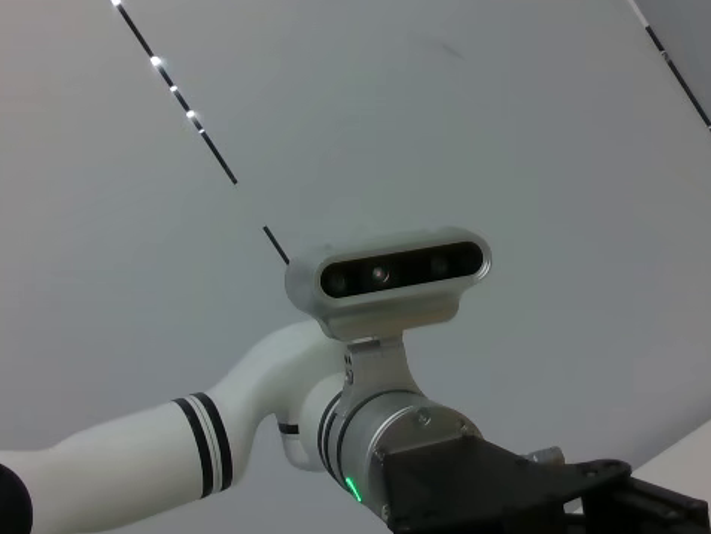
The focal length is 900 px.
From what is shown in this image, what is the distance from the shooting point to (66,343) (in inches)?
32.08

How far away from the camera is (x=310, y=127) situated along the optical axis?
82.2 cm

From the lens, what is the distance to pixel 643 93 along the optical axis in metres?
0.834

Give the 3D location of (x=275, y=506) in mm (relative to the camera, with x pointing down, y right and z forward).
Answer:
(218, -73, 833)

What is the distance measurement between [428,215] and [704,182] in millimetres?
259

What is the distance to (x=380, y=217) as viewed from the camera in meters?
0.832

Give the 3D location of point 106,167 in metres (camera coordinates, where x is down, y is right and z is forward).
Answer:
(-0.089, -0.224, 0.812)

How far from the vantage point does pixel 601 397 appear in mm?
858

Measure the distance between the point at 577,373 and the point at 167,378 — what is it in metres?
0.381

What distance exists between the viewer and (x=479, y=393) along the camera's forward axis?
0.852 m

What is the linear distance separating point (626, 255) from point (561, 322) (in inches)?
3.45

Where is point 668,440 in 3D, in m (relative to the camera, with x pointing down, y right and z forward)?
(0.164, 0.296, 0.864)

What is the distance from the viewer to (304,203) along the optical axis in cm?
82.7

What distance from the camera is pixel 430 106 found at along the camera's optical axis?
2.711 feet

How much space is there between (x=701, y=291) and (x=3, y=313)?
2.094ft

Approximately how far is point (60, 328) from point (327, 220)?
25.8 cm

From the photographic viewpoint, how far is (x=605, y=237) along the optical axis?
84.4cm

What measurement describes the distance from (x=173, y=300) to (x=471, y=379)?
0.286m
